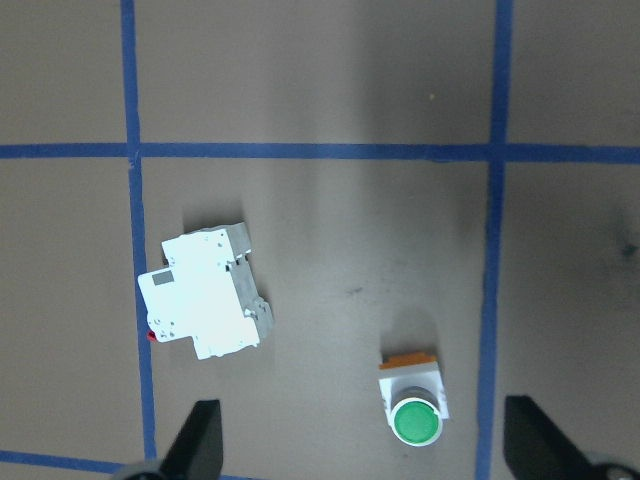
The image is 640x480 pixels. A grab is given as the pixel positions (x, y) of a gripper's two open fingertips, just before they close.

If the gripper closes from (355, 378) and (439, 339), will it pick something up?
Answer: No

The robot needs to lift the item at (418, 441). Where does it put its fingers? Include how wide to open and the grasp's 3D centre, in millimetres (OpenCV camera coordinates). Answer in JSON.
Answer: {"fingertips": [[366, 402], [462, 384]], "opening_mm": 58, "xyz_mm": [53, 94, 276]}

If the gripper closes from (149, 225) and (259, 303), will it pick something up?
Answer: No

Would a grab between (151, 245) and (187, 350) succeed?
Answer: Yes

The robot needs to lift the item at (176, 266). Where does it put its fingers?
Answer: [[170, 346], [287, 322]]

